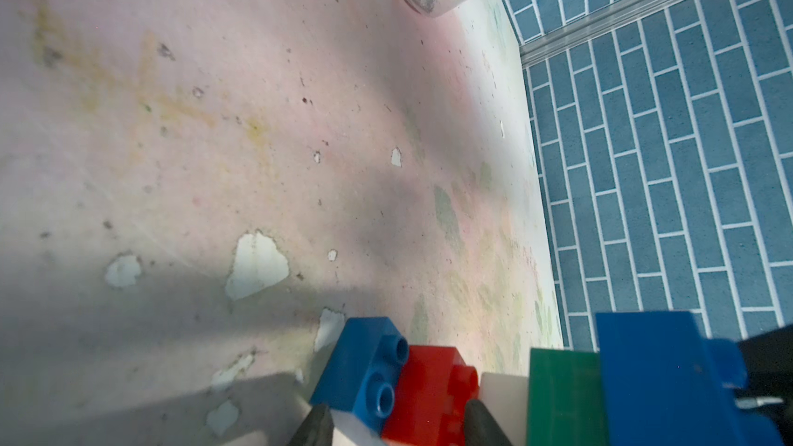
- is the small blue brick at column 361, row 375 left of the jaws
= yes
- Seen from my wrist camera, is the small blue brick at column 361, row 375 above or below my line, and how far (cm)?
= 0.8 up
